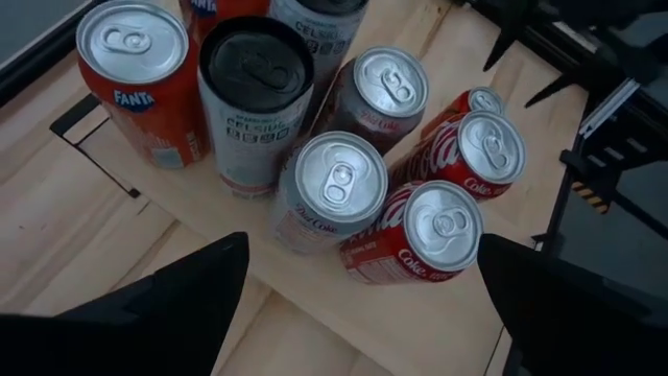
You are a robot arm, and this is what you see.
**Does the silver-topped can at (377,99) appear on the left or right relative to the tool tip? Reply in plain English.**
The side of the gripper that the silver-topped can at (377,99) is on is the right.

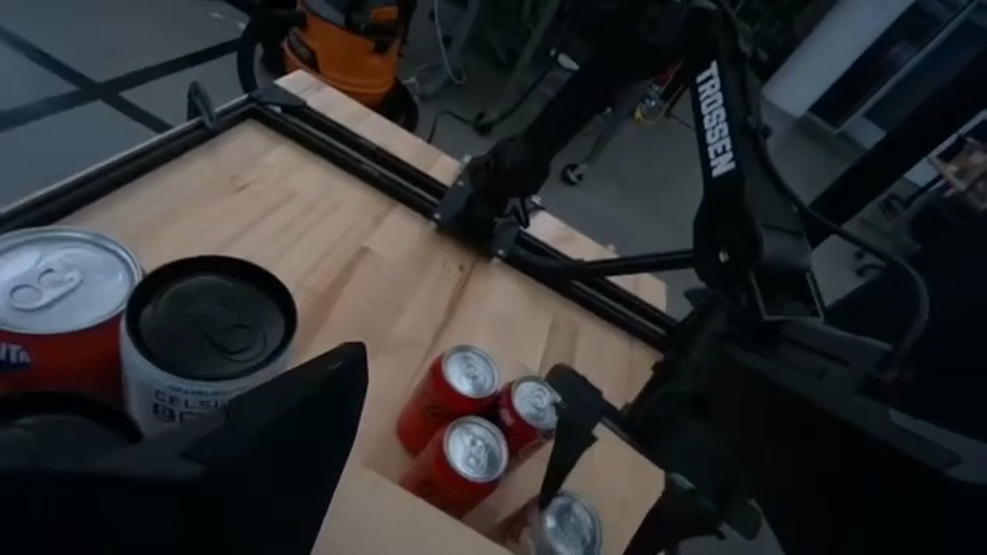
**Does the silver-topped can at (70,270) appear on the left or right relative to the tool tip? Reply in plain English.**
The side of the gripper that the silver-topped can at (70,270) is on is the left.

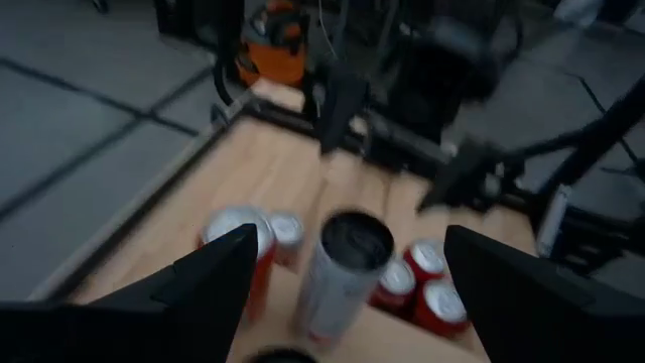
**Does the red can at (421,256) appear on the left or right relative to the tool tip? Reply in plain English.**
The side of the gripper that the red can at (421,256) is on is the right.

